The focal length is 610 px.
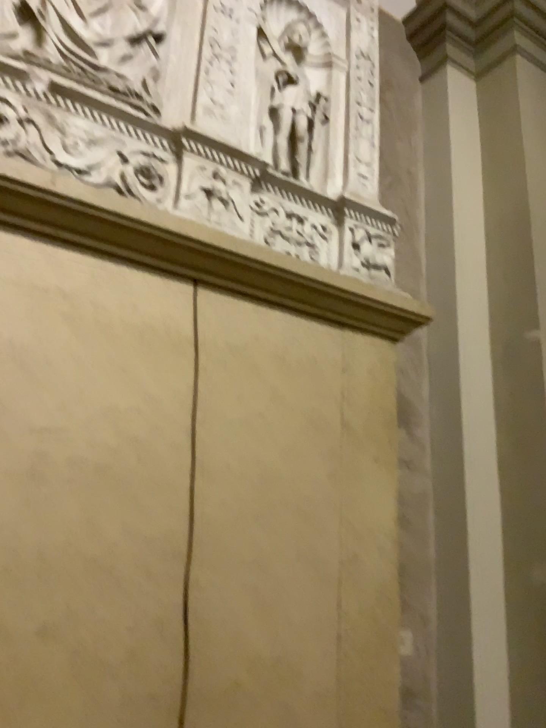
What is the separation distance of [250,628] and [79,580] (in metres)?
0.44

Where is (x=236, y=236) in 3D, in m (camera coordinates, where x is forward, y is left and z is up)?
(1.68, 0.10, 0.35)

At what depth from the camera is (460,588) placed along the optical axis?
2059mm

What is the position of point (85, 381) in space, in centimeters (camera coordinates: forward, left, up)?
(141, 44, -4)

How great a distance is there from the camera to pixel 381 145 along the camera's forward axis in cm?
255

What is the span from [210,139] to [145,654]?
1.37 m

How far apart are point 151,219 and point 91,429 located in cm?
53

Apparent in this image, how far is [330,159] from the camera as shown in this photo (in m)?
2.15

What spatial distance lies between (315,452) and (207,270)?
59cm

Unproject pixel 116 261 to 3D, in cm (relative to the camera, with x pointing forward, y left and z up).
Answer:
(152, 39, 25)

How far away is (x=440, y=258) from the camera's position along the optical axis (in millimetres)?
2432

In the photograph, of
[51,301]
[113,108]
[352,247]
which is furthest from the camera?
[352,247]

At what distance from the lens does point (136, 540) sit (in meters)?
1.39

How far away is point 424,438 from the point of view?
2.27 metres

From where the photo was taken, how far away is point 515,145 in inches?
97.5

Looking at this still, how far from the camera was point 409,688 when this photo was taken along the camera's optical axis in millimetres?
1999

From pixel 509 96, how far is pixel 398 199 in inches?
24.7

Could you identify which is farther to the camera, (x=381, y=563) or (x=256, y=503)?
(x=381, y=563)

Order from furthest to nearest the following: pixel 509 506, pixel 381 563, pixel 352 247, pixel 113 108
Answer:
pixel 509 506 > pixel 352 247 > pixel 381 563 > pixel 113 108

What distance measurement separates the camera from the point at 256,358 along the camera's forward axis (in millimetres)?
1681

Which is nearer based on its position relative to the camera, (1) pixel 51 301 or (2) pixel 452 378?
(1) pixel 51 301

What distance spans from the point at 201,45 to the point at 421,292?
119 cm
